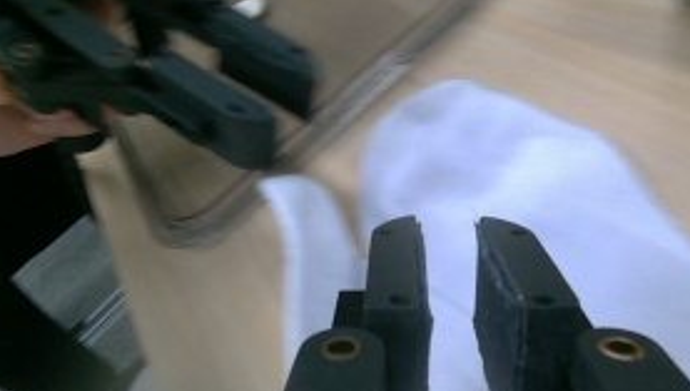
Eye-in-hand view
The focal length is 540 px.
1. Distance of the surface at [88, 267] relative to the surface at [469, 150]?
~1.546 m
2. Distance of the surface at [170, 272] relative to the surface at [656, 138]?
~0.191 m
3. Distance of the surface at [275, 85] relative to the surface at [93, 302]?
~1.420 m
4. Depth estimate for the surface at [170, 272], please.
~0.235 m
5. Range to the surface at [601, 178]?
~0.147 m
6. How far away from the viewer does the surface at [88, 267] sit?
~1.524 m
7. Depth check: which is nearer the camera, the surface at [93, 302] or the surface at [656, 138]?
the surface at [656, 138]
